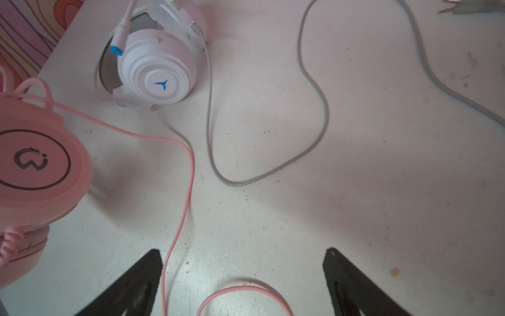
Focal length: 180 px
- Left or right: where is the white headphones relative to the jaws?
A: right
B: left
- B
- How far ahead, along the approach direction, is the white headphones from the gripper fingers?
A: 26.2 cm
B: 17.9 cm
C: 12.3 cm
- B
